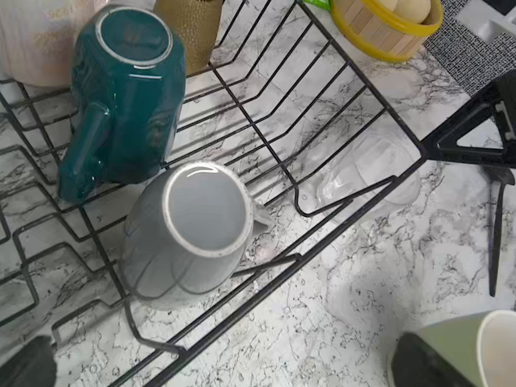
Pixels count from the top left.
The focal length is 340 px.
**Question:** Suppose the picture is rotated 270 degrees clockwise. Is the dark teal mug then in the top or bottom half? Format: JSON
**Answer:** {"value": "bottom"}

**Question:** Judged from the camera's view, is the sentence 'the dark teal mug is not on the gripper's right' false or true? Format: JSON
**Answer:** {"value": "true"}

